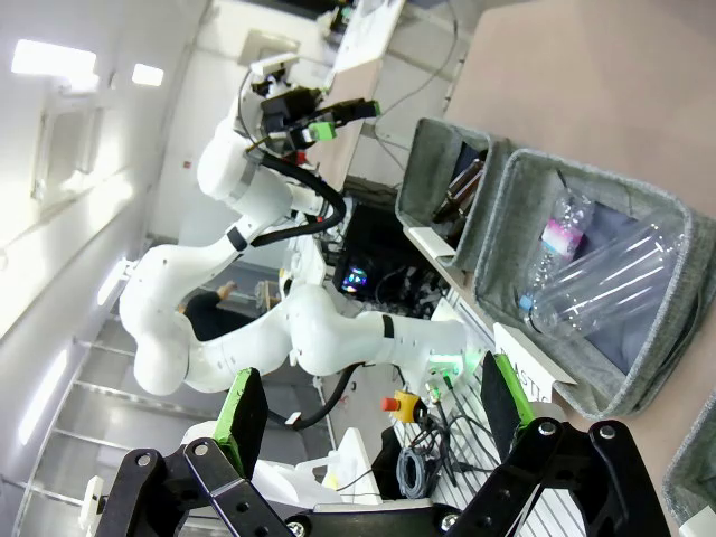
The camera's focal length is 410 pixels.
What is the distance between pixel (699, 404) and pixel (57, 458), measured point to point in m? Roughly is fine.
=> Approx. 3.5m.
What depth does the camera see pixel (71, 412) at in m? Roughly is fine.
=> Approx. 2.6m.
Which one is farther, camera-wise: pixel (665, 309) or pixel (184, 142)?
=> Pixel (184, 142).
